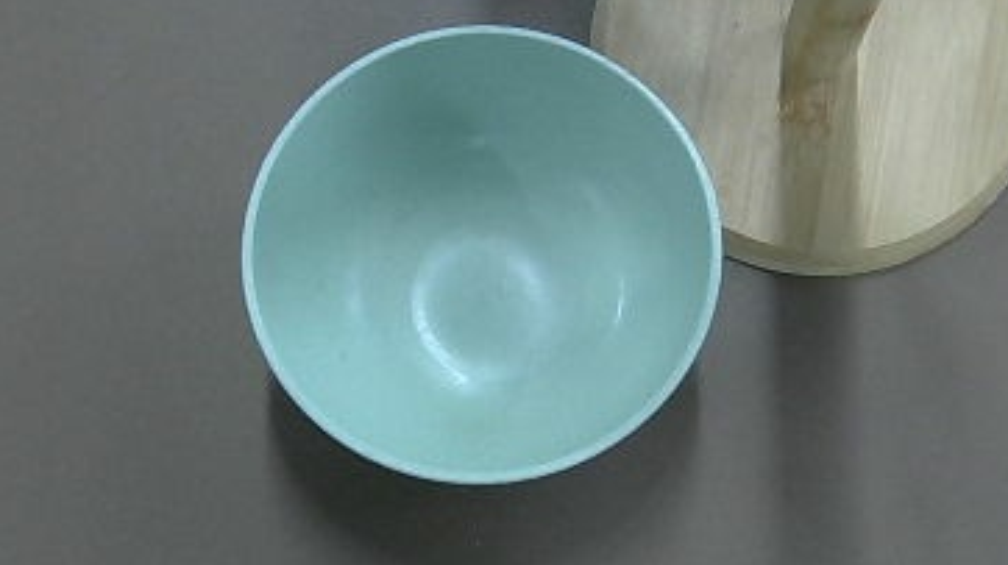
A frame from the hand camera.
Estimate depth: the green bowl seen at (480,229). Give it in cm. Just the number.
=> 41.2
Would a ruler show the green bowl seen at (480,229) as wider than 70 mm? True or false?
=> True
